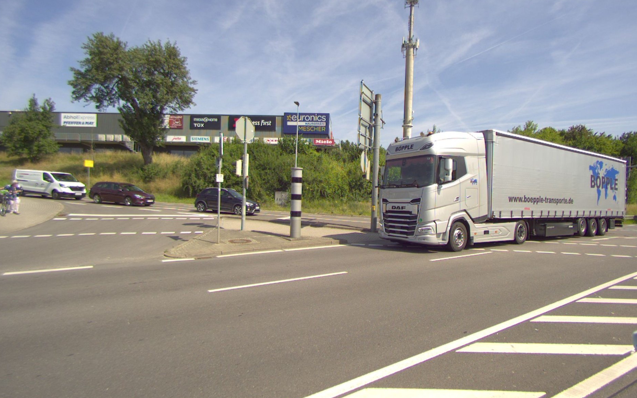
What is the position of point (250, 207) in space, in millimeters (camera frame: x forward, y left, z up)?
(20188, 4090, -476)

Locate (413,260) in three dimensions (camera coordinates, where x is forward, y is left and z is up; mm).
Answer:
(8693, -2460, -1530)

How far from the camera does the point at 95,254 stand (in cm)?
918

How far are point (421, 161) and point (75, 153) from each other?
49.7 m

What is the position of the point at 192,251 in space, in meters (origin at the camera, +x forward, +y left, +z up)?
(9.55, 3.56, -1.43)

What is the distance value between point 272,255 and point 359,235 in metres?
5.40

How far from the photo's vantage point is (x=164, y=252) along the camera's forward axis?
9.48 metres

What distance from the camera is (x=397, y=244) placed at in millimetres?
11601

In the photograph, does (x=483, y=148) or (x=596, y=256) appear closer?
(x=596, y=256)

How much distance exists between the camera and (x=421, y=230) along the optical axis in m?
10.9

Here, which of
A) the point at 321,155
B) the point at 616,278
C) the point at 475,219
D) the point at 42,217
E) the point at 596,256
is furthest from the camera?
the point at 321,155

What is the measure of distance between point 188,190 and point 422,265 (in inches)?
1030

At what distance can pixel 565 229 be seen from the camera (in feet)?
50.0

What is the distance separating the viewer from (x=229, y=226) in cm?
1455

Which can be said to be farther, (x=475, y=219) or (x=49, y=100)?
(x=49, y=100)

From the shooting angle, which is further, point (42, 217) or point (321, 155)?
point (321, 155)

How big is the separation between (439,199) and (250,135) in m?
7.82

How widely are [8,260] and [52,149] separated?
154ft

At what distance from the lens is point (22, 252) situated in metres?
9.18

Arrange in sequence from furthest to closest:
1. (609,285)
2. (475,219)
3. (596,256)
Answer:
(475,219), (596,256), (609,285)

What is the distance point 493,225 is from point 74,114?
64.5m

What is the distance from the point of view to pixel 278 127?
52180 millimetres

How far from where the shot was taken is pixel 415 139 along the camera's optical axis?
11.7 m
